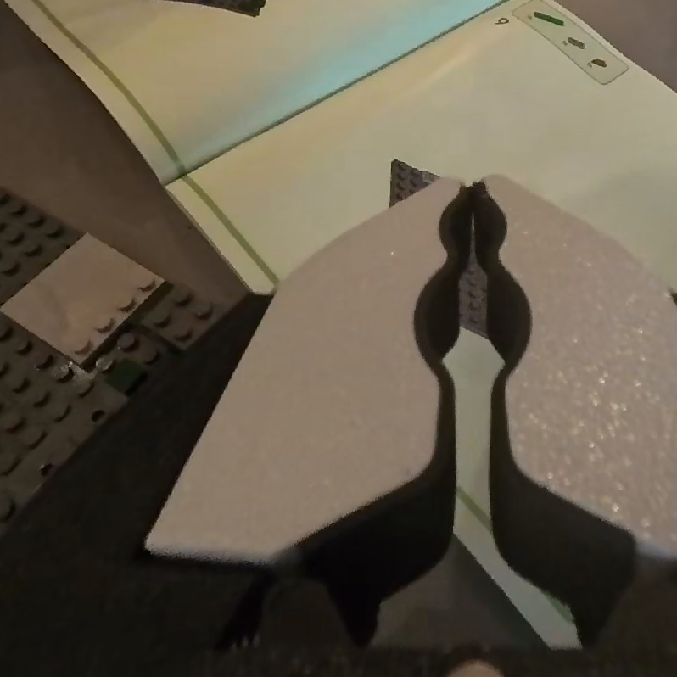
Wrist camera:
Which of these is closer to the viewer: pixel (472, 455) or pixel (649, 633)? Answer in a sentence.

Measured from the camera, the closer of pixel (472, 455) and pixel (649, 633) is pixel (649, 633).

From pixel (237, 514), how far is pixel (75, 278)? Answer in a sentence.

The segment joining pixel (237, 514) and pixel (75, 278) has a length of 6.7 inches.

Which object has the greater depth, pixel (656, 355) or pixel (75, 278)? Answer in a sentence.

Given pixel (656, 355) and pixel (75, 278), the farther one from the lens is pixel (75, 278).

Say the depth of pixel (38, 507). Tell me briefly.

The camera's distance to pixel (38, 507) comes out to 3.1 inches.

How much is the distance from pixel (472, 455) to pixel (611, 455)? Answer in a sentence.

The direct distance between pixel (472, 455) and pixel (611, 455) works out to 4.8 inches.

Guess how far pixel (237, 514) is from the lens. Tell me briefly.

Pixel (237, 514) has a depth from the camera of 2.9 inches.

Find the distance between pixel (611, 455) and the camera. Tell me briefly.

By my estimate, pixel (611, 455) is 2.8 inches from the camera.

